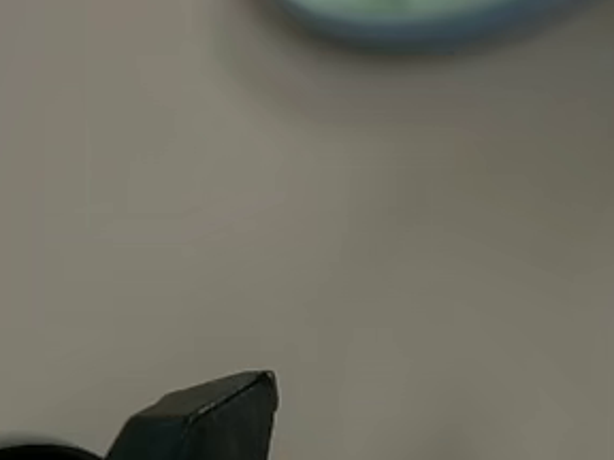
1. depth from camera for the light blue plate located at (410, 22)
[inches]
13.2 inches
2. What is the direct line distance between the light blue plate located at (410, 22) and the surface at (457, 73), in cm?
3.2 centimetres
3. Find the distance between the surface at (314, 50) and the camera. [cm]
35.7 centimetres
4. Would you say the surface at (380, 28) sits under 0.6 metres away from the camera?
yes
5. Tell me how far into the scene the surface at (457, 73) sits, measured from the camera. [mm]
318 millimetres
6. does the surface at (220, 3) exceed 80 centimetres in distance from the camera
no
